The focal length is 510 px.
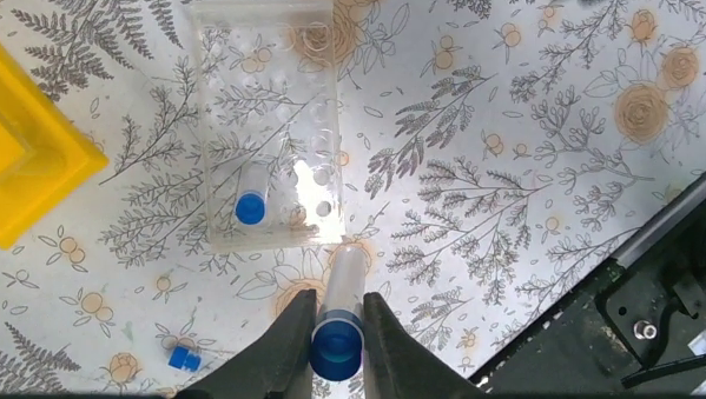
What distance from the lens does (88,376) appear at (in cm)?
29.7

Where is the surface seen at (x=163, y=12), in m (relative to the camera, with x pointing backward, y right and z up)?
(-0.297, -0.109, 0.107)

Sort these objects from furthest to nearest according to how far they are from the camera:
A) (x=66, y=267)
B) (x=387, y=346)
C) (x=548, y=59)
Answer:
1. (x=548, y=59)
2. (x=66, y=267)
3. (x=387, y=346)

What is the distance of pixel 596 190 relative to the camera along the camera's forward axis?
0.345 meters

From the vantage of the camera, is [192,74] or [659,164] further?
[659,164]

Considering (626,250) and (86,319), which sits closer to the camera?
(86,319)

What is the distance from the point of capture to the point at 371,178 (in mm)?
320

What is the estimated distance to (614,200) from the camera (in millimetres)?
348

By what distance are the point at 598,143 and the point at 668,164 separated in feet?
0.185

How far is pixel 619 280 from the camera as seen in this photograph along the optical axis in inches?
13.56

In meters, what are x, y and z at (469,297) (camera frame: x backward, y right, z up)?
(-0.334, 0.078, -0.065)

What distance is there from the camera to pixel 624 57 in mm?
344

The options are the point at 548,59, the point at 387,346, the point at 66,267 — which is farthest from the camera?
the point at 548,59

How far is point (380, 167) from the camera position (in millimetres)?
321

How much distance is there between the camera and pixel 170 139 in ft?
0.984

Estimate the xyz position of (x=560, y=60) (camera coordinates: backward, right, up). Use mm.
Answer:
(-337, 135, 90)

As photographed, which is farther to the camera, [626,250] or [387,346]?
[626,250]

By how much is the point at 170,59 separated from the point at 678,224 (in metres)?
0.350

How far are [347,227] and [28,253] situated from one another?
0.188 meters

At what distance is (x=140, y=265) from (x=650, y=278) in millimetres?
333

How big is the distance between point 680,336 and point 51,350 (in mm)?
414

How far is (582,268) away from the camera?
0.346m

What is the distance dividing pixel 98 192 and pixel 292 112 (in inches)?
4.86
